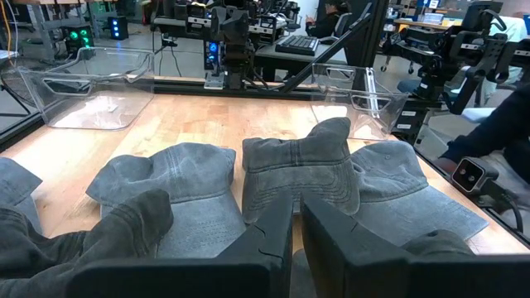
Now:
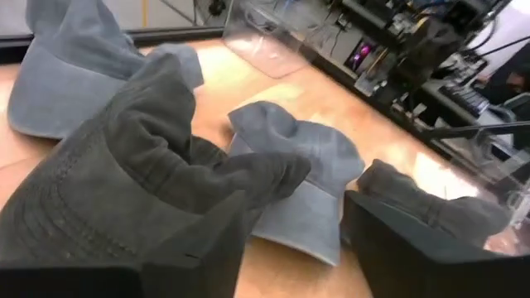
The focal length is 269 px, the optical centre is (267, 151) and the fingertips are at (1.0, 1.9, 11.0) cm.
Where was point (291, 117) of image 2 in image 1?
[140, 158]
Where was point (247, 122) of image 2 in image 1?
[105, 189]
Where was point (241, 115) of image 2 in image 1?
[97, 185]
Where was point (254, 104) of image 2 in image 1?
[105, 167]
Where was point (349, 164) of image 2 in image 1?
[213, 161]
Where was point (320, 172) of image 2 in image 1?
[189, 187]
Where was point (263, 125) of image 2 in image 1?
[119, 182]
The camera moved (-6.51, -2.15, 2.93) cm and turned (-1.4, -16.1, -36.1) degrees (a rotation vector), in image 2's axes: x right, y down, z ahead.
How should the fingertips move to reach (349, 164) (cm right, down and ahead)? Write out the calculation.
Same point in image 1: (213, 161)
Lens distortion: small
Without the rotation = (213, 161) rotated by (1.4, 16.1, 36.1) degrees = (291, 144)
Shift in x = 291 - 349 = -58 px
Pixels from centre = 291 - 267 = 24 px
Depth = (focal length * move right - pixels from centre * move ahead) / shift = (269 * (-6.51) - 24 * 2.93) / (-58) = (-1751.19 - 70.32) / (-58) = -1821.51 / (-58) = 31.4 cm
Right of the camera = (x - centre x) * depth / focal length = (349 - 267) * 31.4 / 269 = 9.6 cm
Down from the camera = (y - centre y) * depth / focal length = (164 - 151) * 31.4 / 269 = 1.5 cm
Offset = (right, down, depth) - fingertips = (9.6, 1.5, 31.4) - (1.0, 1.9, 11.0) = (8.6, -0.4, 20.4) cm
Would the fingertips close on that exact spot? no
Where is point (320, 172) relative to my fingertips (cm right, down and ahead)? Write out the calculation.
Same point in image 1: (189, 187)
Lens distortion: small
Without the rotation = (189, 187) rotated by (1.4, 16.1, 36.1) degrees = (258, 151)
Shift in x = 258 - 320 = -62 px
Pixels from centre = 258 - 267 = -9 px
Depth = (focal length * move right - pixels from centre * move ahead) / shift = (269 * (-6.51) - (-9) * 2.93) / (-62) = (-1751.19 - (-26.37)) / (-62) = -1724.82 / (-62) = 27.8 cm
Right of the camera = (x - centre x) * depth / focal length = (320 - 267) * 27.8 / 269 = 5.5 cm
Down from the camera = (y - centre y) * depth / focal length = (172 - 151) * 27.8 / 269 = 2.2 cm
Offset = (right, down, depth) - fingertips = (5.5, 2.2, 27.8) - (1.0, 1.9, 11.0) = (4.5, 0.3, 16.8) cm
Would the fingertips close on that exact spot? no
